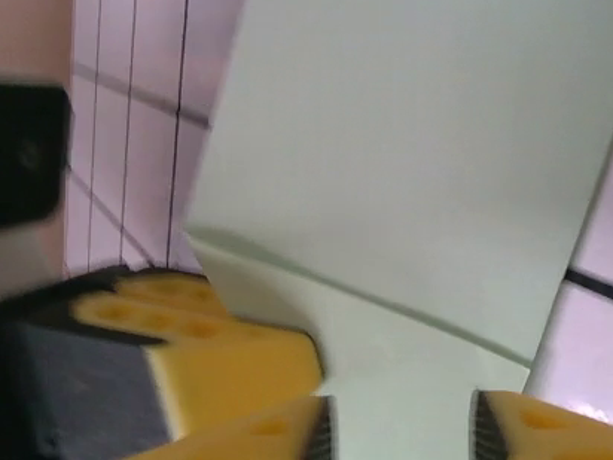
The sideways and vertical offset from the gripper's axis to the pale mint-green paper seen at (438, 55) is 0.8 centimetres right and 4.3 centimetres up.
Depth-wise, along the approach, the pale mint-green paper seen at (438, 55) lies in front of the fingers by 6.8 centimetres.
